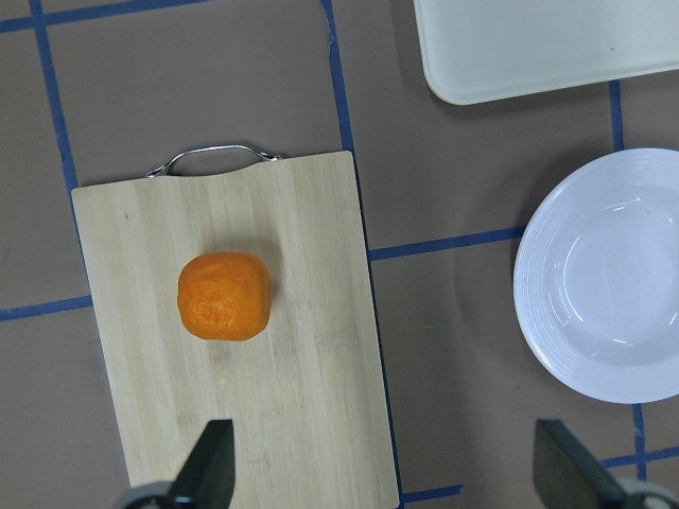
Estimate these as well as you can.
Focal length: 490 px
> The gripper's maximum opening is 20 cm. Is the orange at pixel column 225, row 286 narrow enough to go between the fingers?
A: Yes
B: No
A: Yes
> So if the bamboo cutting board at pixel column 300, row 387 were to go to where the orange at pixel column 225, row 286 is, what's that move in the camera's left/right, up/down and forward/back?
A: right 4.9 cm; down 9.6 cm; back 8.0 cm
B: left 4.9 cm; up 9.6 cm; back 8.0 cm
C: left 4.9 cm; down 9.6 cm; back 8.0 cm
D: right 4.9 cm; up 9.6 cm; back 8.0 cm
B: left 4.9 cm; up 9.6 cm; back 8.0 cm
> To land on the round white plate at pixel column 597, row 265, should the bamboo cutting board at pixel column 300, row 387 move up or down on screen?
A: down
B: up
B: up
